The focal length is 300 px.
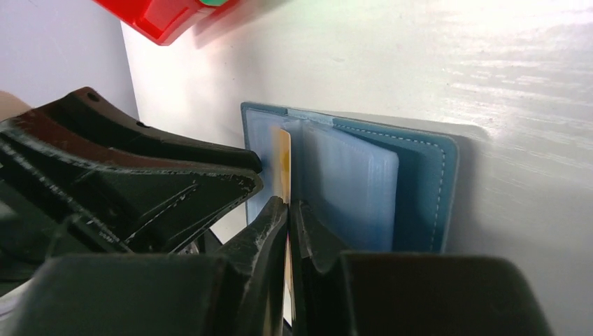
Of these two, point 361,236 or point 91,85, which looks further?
point 91,85

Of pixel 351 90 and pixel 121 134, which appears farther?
pixel 121 134

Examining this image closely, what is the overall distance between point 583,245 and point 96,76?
720mm

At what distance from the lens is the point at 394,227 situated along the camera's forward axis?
0.125 m

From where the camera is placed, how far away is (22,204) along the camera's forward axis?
0.479 feet

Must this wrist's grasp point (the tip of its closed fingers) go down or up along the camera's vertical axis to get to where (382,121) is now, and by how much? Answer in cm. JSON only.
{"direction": "up", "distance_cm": 3.7}

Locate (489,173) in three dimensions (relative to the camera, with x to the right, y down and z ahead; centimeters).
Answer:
(6.2, 0.2, 9.6)

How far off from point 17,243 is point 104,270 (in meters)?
0.186

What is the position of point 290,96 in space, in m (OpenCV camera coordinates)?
(-0.002, -0.040, 0.174)

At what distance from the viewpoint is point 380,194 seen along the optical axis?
4.57 inches

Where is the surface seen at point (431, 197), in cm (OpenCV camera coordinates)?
(4.9, 1.1, 10.8)

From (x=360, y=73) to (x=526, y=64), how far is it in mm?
60

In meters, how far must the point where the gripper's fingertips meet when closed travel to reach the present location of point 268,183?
0.051

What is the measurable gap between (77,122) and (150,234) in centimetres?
7.7

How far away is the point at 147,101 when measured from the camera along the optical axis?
0.522 metres

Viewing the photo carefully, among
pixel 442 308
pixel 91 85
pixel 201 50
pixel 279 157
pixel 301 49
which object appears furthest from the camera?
pixel 91 85

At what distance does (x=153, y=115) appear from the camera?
0.513m

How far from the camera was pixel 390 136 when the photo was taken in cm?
11.8

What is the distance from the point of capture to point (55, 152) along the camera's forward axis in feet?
0.461

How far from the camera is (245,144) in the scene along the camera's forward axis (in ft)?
0.749

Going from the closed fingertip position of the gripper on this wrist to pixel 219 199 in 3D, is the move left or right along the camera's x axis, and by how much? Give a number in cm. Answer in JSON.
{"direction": "left", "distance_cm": 4.2}

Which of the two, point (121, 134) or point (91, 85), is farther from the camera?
point (91, 85)

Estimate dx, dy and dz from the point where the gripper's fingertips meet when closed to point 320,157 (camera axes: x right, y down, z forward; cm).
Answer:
(1.6, -2.3, 0.1)

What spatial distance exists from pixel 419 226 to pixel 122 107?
67.2cm

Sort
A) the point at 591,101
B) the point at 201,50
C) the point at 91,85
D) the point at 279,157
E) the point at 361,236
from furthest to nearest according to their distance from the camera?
the point at 91,85, the point at 201,50, the point at 279,157, the point at 361,236, the point at 591,101

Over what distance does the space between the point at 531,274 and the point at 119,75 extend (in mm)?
710

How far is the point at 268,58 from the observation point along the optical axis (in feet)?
0.604
